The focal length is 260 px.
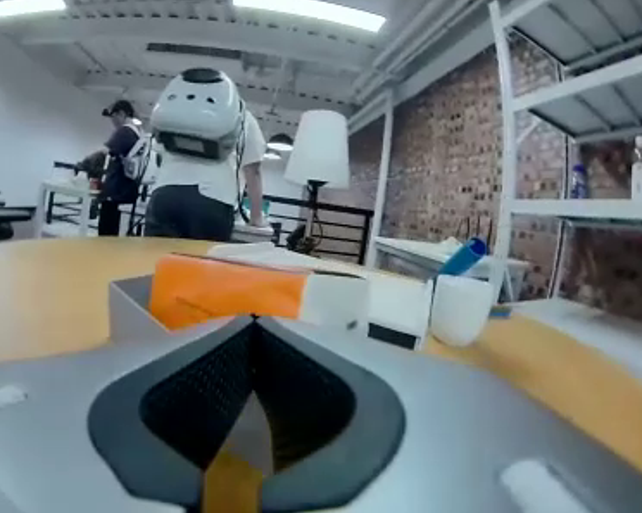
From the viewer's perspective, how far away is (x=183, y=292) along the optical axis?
0.576ft

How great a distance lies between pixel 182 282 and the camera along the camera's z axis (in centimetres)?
17.6

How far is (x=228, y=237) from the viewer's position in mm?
1022

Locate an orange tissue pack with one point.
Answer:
(226, 289)

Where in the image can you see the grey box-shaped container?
(128, 304)

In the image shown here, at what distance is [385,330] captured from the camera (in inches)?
8.48

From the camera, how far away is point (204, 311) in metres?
0.169

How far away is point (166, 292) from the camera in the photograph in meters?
0.181

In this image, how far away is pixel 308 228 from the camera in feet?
2.075
